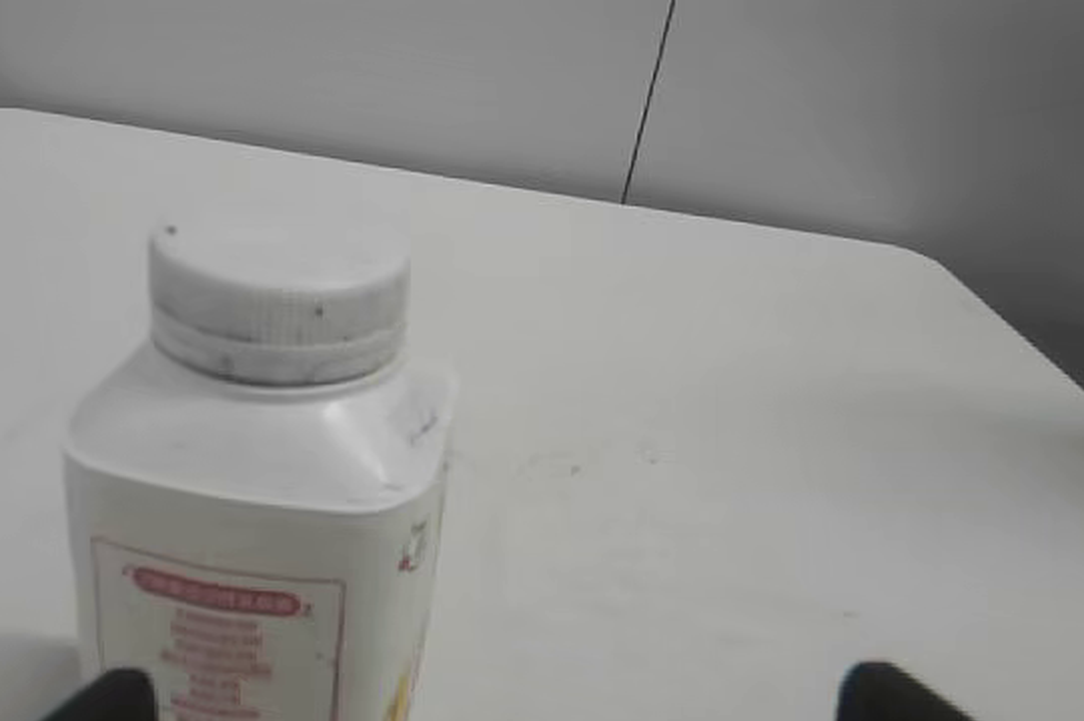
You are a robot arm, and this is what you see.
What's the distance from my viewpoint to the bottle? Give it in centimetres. 14.4
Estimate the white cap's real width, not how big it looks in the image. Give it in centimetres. 3.8
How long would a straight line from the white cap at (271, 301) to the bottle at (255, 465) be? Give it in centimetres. 2.4
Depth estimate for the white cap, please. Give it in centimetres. 14.0
